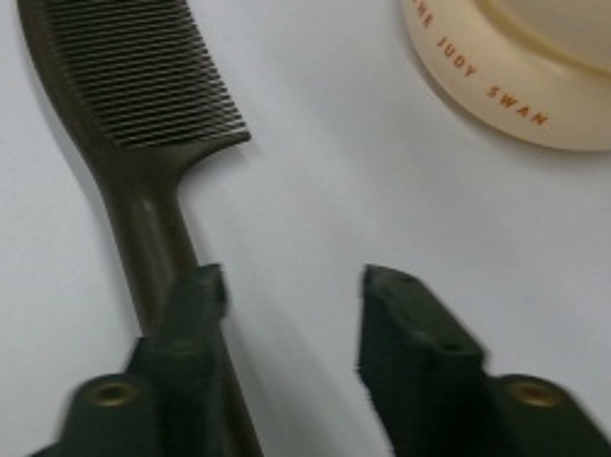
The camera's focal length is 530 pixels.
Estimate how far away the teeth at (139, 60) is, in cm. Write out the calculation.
Real size ≈ 4.2 cm
Opposite edges: (77, 90), (197, 33)
Apparent size = √((197 - 77)² + (90 - 33)²) = 133 px
Depth = focal length × real size / apparent size = 530 × 4.2 / 133 = 16.7 cm
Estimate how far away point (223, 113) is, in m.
0.158
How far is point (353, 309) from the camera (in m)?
0.146
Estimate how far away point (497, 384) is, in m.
0.070
